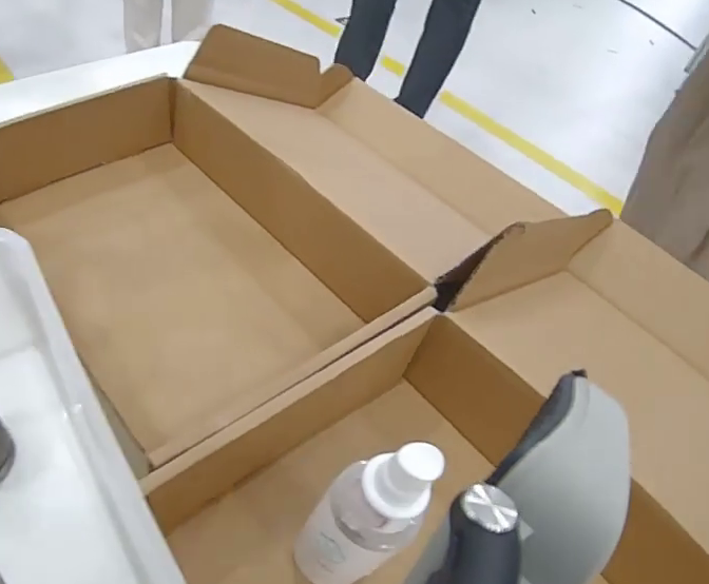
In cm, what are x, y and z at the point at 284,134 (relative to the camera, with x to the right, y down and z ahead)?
(-6.5, -13.8, 45.9)

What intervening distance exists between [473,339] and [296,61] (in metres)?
0.376

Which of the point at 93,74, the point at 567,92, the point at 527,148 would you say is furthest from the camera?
the point at 567,92

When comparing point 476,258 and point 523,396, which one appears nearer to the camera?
point 523,396

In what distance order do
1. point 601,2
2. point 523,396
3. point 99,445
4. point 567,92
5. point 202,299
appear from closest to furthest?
1. point 99,445
2. point 523,396
3. point 202,299
4. point 567,92
5. point 601,2

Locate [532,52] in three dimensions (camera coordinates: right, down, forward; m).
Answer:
(0.729, -1.009, 2.449)

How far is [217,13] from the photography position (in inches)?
87.34

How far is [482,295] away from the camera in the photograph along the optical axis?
0.352m

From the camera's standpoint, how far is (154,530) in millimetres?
175

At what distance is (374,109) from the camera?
60.7 centimetres

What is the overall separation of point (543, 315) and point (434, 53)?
4.554 ft

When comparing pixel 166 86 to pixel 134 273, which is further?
pixel 166 86

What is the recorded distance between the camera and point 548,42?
2550mm

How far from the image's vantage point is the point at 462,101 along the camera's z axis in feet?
6.619

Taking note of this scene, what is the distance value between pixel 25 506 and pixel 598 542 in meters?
0.291

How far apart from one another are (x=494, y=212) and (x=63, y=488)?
45.0cm

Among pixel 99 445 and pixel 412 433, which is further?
pixel 412 433

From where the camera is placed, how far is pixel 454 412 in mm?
346

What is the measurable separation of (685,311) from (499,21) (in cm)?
253.3

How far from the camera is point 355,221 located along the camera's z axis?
1.214ft

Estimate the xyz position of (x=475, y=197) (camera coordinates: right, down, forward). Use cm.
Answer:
(11.2, -9.0, 54.4)

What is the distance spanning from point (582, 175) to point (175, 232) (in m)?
1.677

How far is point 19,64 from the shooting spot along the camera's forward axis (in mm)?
1688
